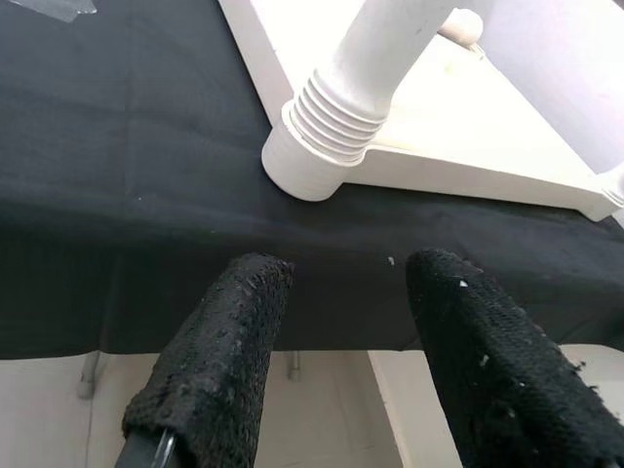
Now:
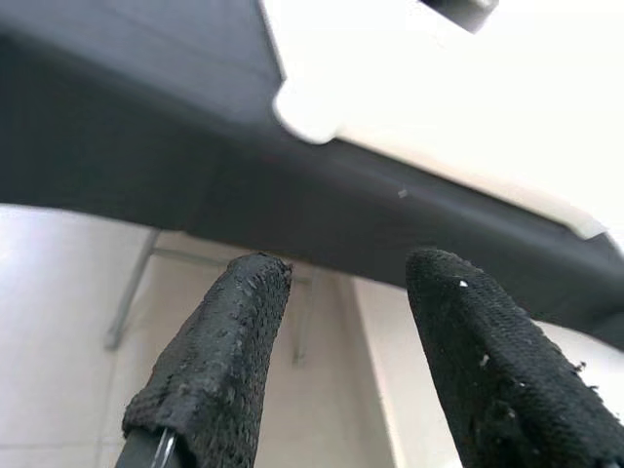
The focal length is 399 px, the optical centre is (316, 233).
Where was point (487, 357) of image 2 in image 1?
on the gripper
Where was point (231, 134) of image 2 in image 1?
hidden
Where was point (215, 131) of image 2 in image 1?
hidden
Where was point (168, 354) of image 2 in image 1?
on the gripper
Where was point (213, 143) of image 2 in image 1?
hidden
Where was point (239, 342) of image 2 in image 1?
on the gripper
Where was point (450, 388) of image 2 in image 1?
on the gripper
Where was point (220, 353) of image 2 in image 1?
on the gripper
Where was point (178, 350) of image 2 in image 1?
on the gripper
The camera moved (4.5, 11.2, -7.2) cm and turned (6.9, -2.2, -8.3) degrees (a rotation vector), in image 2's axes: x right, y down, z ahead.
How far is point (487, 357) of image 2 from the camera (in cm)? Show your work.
In image 1: it moves with the camera, so can't triangulate
Estimated depth ≈ 6.2 cm
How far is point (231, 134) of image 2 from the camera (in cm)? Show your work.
In image 1: hidden, so can't triangulate
Estimated depth ≈ 27.8 cm
